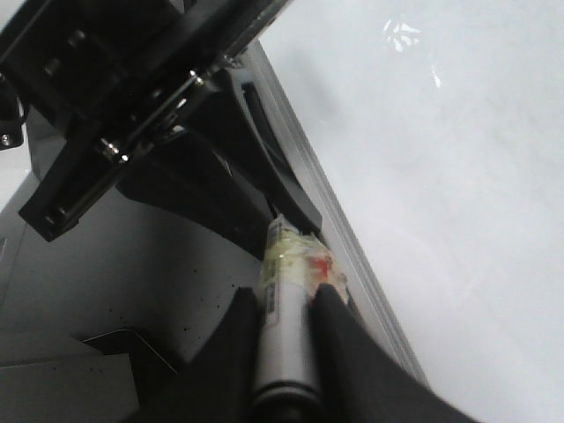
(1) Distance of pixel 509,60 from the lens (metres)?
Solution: 0.209 m
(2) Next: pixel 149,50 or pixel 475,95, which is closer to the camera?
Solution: pixel 149,50
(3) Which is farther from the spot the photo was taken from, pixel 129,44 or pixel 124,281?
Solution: pixel 124,281
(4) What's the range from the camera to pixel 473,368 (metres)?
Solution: 0.206 m
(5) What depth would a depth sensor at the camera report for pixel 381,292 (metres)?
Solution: 0.234 m
